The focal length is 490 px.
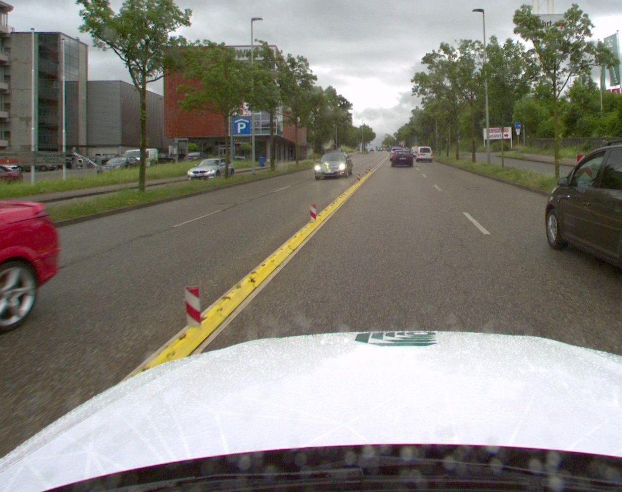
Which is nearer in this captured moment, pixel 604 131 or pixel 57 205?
pixel 57 205

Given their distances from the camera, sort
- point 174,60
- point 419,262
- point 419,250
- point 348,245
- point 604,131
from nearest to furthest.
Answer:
point 419,262, point 419,250, point 348,245, point 174,60, point 604,131

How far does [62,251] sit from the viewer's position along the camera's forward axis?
570 centimetres

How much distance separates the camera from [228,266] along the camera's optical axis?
7.03 m

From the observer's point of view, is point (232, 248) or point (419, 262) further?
point (232, 248)

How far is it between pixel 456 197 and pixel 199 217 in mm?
7353

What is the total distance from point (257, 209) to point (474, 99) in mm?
34673

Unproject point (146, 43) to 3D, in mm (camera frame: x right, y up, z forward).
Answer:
(-6032, 7439, 18443)

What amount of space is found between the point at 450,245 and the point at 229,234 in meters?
4.30

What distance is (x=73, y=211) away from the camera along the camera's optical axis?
19.4ft

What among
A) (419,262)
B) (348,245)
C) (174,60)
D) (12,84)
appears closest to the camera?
(419,262)

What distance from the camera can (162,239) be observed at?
982 cm

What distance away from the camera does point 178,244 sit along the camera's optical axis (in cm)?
907

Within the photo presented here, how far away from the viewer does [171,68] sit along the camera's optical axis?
62.9 feet

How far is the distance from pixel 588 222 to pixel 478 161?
3118 cm

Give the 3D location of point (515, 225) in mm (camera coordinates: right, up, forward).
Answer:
(4086, 360, 9364)

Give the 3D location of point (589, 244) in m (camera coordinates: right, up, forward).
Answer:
(3.40, -0.02, 5.64)

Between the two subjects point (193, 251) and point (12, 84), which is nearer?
point (193, 251)

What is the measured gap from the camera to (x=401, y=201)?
1408 cm

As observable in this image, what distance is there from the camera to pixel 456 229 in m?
9.02

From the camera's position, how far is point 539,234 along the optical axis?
8.22m

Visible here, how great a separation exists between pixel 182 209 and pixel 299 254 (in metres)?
8.73

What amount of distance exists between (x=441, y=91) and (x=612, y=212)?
127 feet
